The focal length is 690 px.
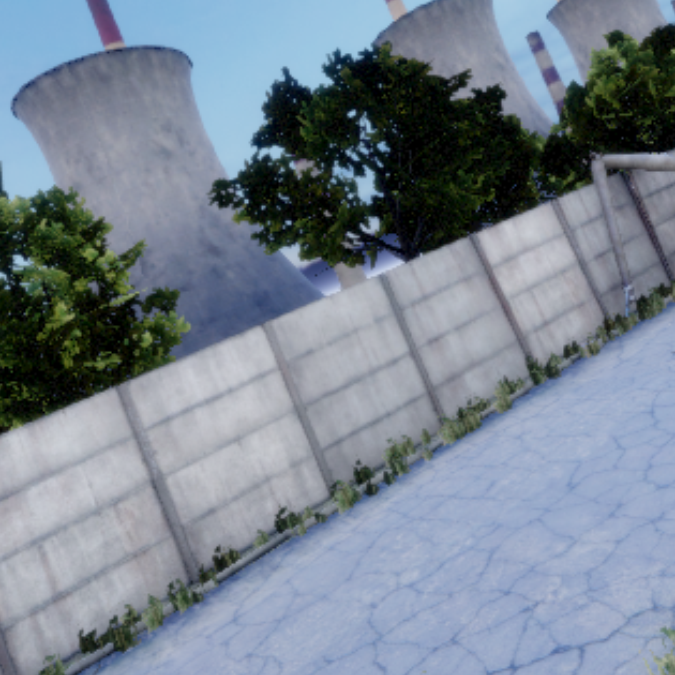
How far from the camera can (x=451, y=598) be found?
854 cm

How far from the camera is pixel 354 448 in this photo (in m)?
14.9

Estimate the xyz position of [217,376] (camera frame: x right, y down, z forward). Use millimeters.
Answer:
(-2254, 620, 14021)

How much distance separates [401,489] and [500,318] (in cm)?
553

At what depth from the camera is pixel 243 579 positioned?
41.2 ft

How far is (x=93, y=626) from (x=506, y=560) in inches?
299

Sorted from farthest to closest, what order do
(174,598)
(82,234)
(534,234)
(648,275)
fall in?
1. (648,275)
2. (534,234)
3. (82,234)
4. (174,598)

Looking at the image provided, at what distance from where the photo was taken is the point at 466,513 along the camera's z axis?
10730 mm

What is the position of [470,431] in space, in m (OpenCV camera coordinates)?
(2.81, 1.85, 14.64)

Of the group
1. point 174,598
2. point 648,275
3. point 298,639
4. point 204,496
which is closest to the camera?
point 298,639

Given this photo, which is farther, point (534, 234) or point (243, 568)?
point (534, 234)

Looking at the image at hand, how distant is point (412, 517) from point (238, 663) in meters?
3.30

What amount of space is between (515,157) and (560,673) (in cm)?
1793

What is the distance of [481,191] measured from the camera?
19.6 m

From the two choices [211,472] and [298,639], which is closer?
[298,639]

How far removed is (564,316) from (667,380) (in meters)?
5.53

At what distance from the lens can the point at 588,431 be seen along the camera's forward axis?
11534mm

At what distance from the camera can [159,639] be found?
11741 millimetres

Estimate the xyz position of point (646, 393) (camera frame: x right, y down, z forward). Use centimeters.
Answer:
(546, 94, 1198)

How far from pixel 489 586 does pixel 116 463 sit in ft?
24.4

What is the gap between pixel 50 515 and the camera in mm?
12825

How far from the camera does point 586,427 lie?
463 inches

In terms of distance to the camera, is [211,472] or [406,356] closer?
[211,472]
